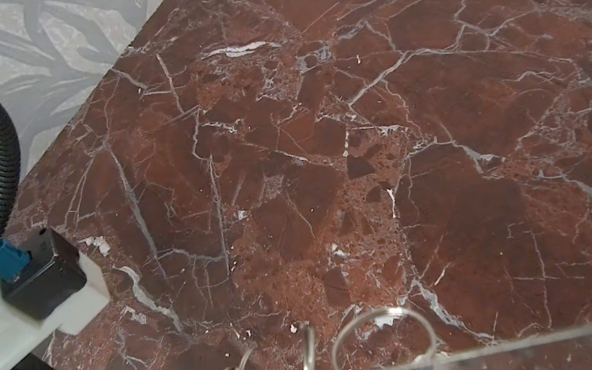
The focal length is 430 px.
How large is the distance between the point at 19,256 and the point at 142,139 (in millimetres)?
356

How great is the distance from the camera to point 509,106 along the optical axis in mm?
380

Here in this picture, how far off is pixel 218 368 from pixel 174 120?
11.63 inches

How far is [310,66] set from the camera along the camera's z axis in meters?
0.502

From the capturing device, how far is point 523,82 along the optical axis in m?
0.385

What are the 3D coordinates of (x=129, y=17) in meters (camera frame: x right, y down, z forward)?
(-0.290, -0.275, 0.745)

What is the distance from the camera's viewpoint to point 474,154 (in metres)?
0.375

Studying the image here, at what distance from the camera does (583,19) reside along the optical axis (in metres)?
0.385

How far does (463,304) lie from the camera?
13.07 inches

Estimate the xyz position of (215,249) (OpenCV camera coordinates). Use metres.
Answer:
(-0.081, 0.060, 0.447)

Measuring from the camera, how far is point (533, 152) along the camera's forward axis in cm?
35.6

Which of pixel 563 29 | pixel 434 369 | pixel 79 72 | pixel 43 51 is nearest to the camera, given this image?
pixel 434 369

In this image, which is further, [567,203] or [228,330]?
[228,330]

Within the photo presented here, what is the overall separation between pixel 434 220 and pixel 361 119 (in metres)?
0.126

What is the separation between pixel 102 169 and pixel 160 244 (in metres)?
0.165

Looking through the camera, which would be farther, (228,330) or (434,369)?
(228,330)

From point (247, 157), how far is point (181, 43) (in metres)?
0.247

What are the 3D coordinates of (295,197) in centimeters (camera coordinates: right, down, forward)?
(-0.1, 1.1, 43.4)

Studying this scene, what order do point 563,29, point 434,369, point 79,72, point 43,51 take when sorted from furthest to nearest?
point 79,72, point 43,51, point 563,29, point 434,369

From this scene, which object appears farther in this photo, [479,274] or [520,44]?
[520,44]

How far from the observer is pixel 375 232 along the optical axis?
15.12 inches

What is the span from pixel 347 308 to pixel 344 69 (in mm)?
243

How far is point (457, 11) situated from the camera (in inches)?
17.60
